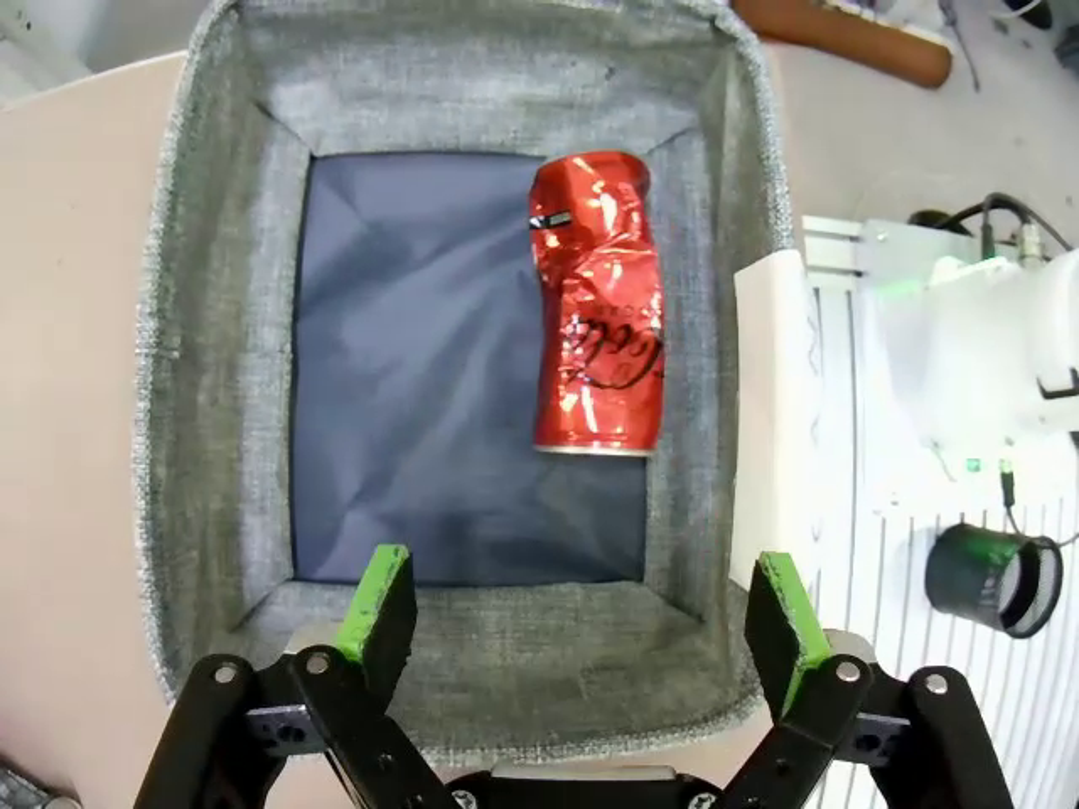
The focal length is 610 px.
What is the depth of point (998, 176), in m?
1.107
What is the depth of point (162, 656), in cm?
16.6
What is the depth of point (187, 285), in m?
0.194
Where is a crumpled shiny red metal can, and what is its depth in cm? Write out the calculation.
Location: (599, 304)
Edges: (594, 152), (601, 454)
Size in the image = √((601 − 594)² + (454 − 152)²) = 302 px
Physical size ≈ 11.7 cm
Depth = focal length × physical size ÷ size in the image = 610 × 11.7 ÷ 302 = 23.6 cm
